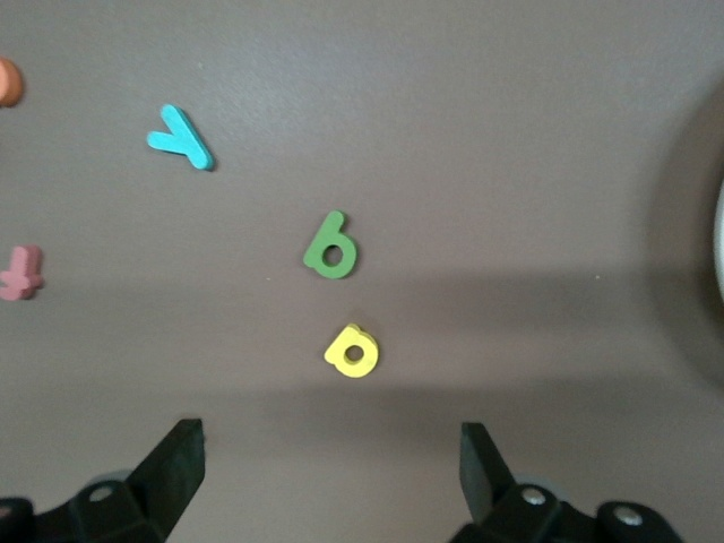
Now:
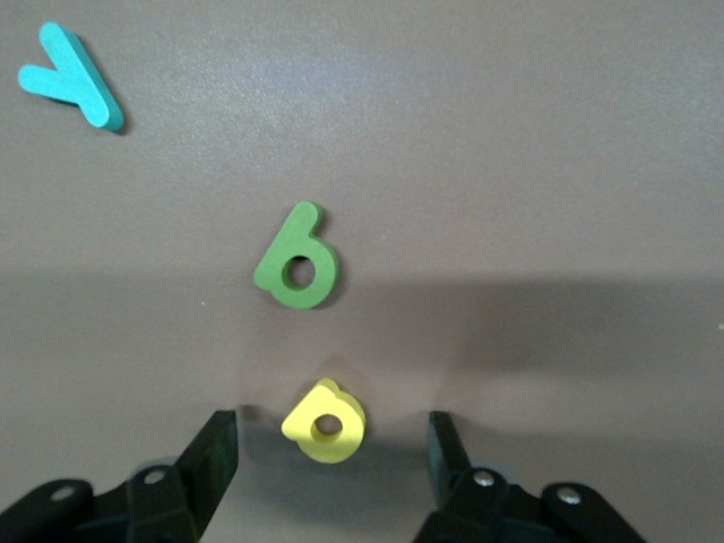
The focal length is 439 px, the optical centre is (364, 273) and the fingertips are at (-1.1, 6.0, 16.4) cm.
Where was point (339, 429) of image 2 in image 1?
[361, 355]
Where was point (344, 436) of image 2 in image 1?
[365, 359]
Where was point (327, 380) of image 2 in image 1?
[352, 324]
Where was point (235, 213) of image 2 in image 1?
[289, 219]
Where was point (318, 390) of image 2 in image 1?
[347, 331]
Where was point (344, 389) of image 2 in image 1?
[363, 329]
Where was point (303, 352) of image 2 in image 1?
[336, 306]
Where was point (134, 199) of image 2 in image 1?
[221, 213]
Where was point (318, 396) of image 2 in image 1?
[347, 334]
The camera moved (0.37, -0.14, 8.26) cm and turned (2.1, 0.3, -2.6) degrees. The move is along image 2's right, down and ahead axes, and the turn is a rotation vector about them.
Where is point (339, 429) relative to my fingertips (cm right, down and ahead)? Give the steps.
Match in image 1: (361, 355)
Lens distortion: small
With the camera's turn undone = (361, 355) rotated by (-2.1, -0.3, 2.6) degrees = (355, 371)
Shift in y = 371 − 429 = -58 px
Pixels from centre = 371 − 273 = 98 px
Depth = (focal length × move down − pixels from centre × move ahead) / shift = (439 × (-0.14) − 98 × 8.26) / (-58) = (-61.46 − 809.48) / (-58) = -870.94 / (-58) = 15.0 cm
Right of the camera = (x − centre x) × depth / focal length = (339 − 364) × 15.0 / 439 = -0.9 cm
Down from the camera = (y − centre y) × depth / focal length = (429 − 273) × 15.0 / 439 = 5.3 cm
From the fingertips = (right, down, depth) − fingertips = (-0.9, 5.3, 15.0) − (-1.1, 6.0, 16.4) = (0.2, -0.7, -1.4) cm
Is that point where the fingertips would close? yes
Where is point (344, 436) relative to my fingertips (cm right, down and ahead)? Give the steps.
Match in image 1: (365, 359)
Lens distortion: small
With the camera's turn undone = (365, 359) rotated by (-2.1, -0.3, 2.6) degrees = (358, 376)
Shift in y = 376 − 436 = -60 px
Pixels from centre = 376 − 273 = 103 px
Depth = (focal length × move down − pixels from centre × move ahead) / shift = (439 × (-0.14) − 103 × 8.26) / (-60) = (-61.46 − 850.78) / (-60) = -912.24 / (-60) = 15.2 cm
Right of the camera = (x − centre x) × depth / focal length = (344 − 364) × 15.2 / 439 = -0.7 cm
Down from the camera = (y − centre y) × depth / focal length = (436 − 273) × 15.2 / 439 = 5.6 cm
From the fingertips = (right, down, depth) − fingertips = (-0.7, 5.6, 15.2) − (-1.1, 6.0, 16.4) = (0.4, -0.4, -1.2) cm
Is that point where the fingertips would close? yes
